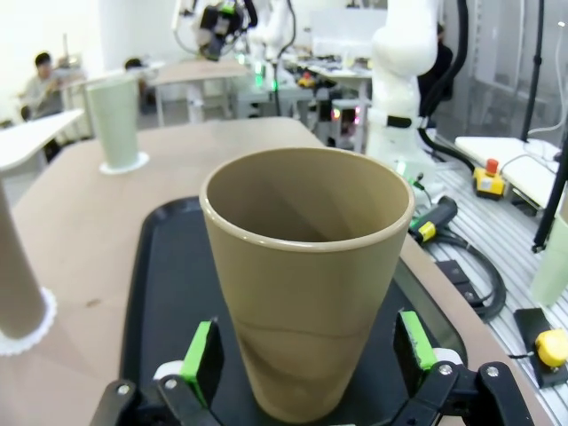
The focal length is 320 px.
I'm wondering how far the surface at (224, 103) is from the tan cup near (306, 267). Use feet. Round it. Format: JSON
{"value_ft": 11}
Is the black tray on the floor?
No, the black tray is on a table.
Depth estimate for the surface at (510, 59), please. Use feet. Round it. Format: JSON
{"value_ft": 7}
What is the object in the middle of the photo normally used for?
It is a cup, which is normally used for holding drinks.
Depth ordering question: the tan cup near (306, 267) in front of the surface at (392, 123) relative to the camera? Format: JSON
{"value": true}
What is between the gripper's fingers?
A tan cup is between the gripper's fingers.
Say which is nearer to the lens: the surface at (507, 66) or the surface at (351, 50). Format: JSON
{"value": "surface at (351, 50)"}
